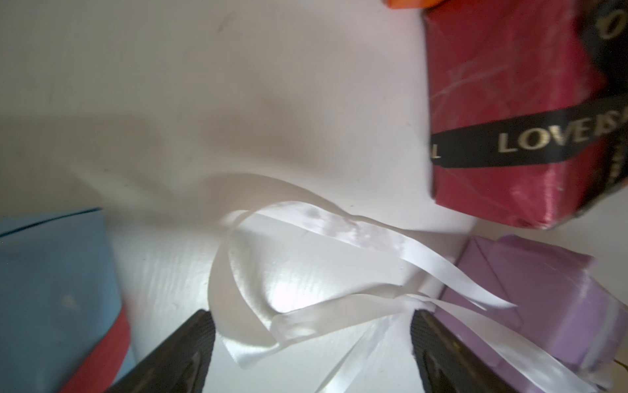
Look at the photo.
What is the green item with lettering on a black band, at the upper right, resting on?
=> The item with lettering on a black band is red, not green, and it's resting on a pale surface.
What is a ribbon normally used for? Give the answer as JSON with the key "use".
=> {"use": "tying or decorating gifts and other items"}
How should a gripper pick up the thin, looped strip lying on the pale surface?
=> Pinch it gently at a raised part of the loop and lift slowly so that it doesn't snag or slip.
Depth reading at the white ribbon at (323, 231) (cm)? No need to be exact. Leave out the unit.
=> 16
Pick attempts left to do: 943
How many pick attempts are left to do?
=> 943 pick attempts
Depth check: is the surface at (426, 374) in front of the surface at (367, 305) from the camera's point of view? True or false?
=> True.
